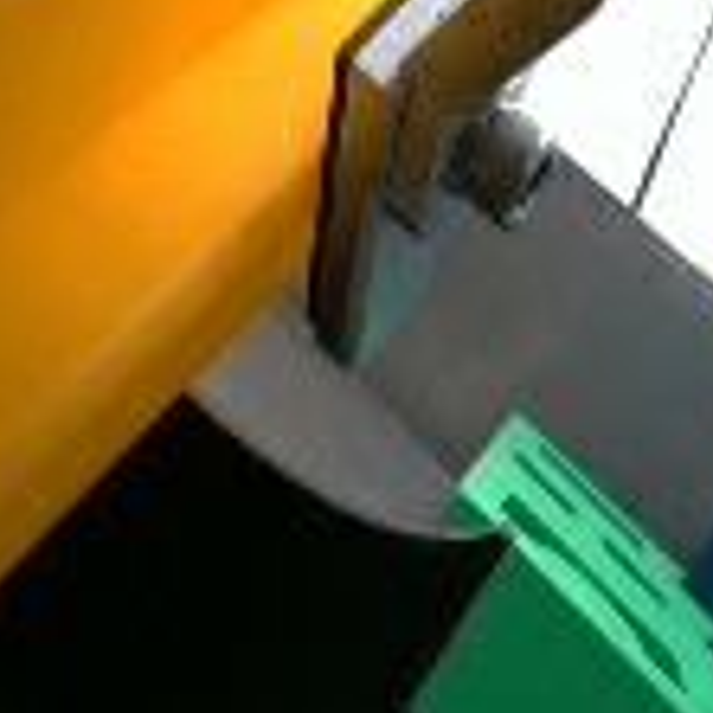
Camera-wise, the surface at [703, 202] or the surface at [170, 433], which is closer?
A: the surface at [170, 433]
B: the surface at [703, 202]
A
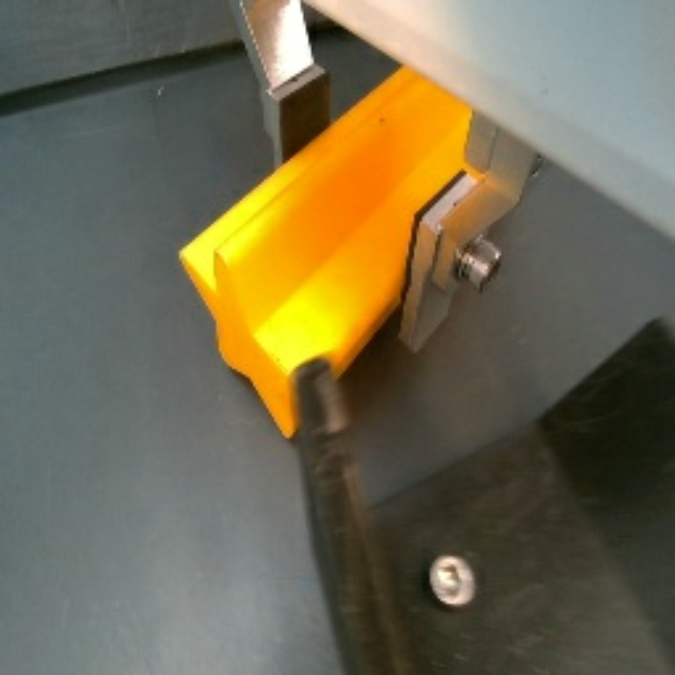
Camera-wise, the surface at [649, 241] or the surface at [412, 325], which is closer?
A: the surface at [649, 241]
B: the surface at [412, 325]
B
